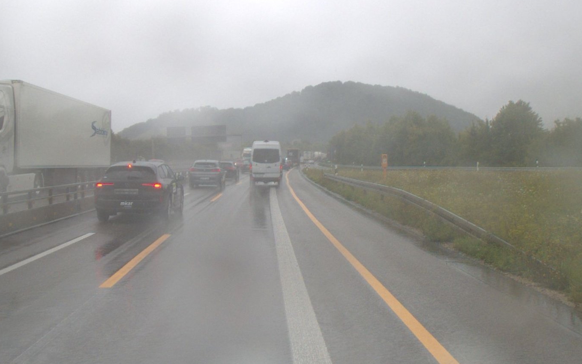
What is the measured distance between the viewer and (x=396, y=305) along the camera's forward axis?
24.3ft

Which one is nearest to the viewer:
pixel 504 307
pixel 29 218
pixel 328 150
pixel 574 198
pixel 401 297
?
pixel 504 307

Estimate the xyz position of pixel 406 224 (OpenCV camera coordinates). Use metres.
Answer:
(2.95, 1.02, 17.83)

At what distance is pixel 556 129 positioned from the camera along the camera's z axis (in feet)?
218

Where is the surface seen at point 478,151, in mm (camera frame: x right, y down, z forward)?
(20930, -3271, 77669)

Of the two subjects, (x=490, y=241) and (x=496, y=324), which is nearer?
(x=496, y=324)

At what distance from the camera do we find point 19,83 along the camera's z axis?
23.9 meters

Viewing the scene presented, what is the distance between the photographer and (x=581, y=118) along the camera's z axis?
64.1m

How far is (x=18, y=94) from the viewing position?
78.1 ft

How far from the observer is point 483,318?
691cm

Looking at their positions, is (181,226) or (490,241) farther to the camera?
(181,226)

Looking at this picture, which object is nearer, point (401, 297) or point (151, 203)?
point (401, 297)

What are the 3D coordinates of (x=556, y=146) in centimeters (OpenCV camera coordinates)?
(2497, -320, 6537)

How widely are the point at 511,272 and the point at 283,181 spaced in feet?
99.1

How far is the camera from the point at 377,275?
31.3 ft

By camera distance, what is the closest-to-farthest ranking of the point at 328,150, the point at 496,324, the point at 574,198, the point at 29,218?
1. the point at 496,324
2. the point at 29,218
3. the point at 574,198
4. the point at 328,150

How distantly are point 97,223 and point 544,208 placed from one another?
1421 centimetres

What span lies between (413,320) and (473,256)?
18.8ft

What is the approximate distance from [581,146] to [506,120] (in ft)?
37.6

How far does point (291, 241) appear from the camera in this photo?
42.7ft

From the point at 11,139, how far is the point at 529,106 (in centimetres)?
6318

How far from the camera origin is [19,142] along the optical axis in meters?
23.8

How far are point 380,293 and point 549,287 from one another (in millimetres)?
2434
